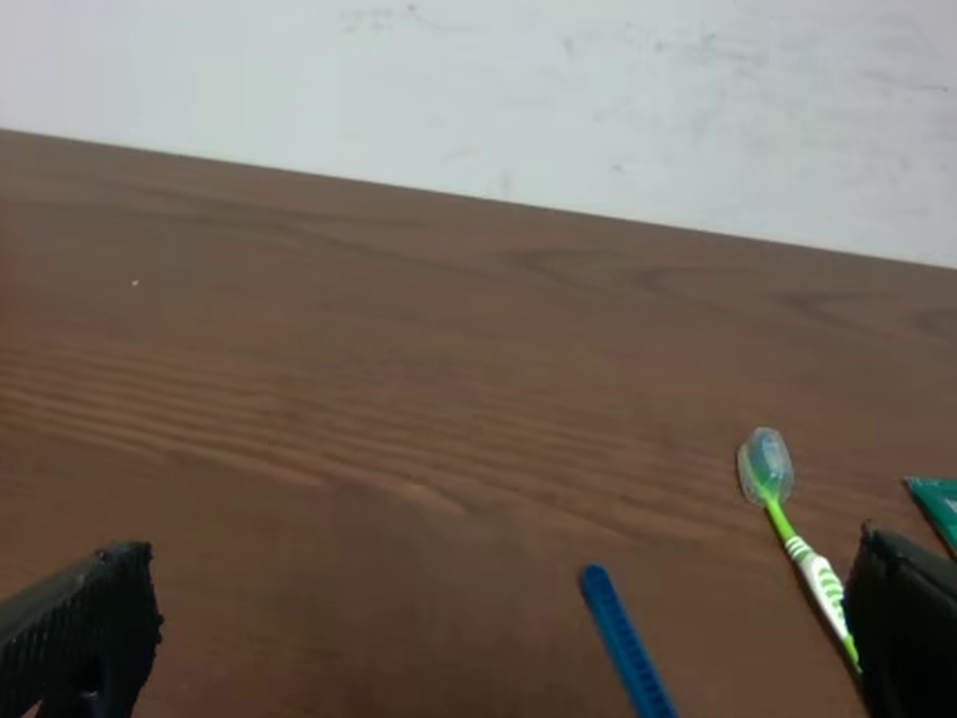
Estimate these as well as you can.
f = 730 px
How far apart sideways are the gripper tips and the toothbrush located at (763, 459), and in what direction in millimetres?
Answer: 130 mm right
gripper to the toothpaste: go left or go right?
Answer: Right
Along the approach axis only, how far from the fingertips to the toothpaste in millimetres?
Answer: 198 mm
The toothbrush located at (763, 459): still ahead of the fingertips after they advance 90 mm in the direction they face?
Answer: Yep
